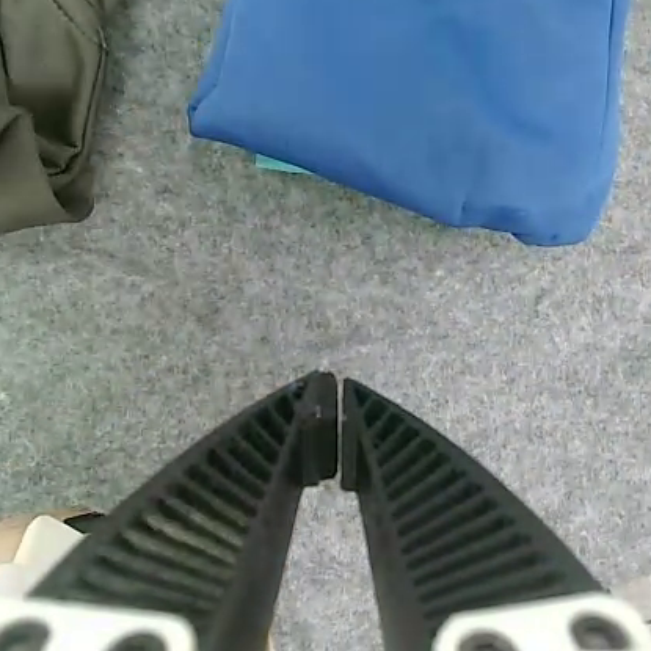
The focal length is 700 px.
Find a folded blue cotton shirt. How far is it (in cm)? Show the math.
Location: (421, 44)
Edge pixels: (223, 14), (619, 78)
Size in pixels = sqrt((619 - 223)^2 + (78 - 14)^2) = 401 px
True size ≈ 13.9 cm
Distance = focal length * true size / size in pixels = 700 * 13.9 / 401 = 24.3 cm
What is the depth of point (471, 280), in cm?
29.2
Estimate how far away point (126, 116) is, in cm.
24.7
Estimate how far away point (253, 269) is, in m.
0.26
